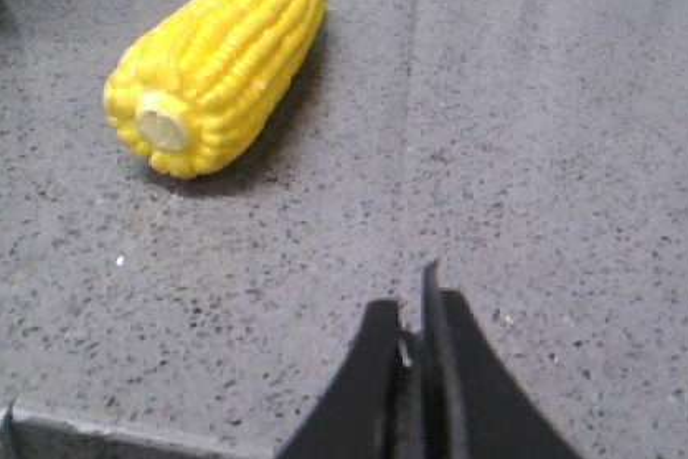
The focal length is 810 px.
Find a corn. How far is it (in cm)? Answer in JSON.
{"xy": [193, 89], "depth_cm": 26.0}
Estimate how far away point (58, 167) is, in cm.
28.3
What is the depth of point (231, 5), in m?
0.304
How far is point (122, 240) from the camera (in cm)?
25.1
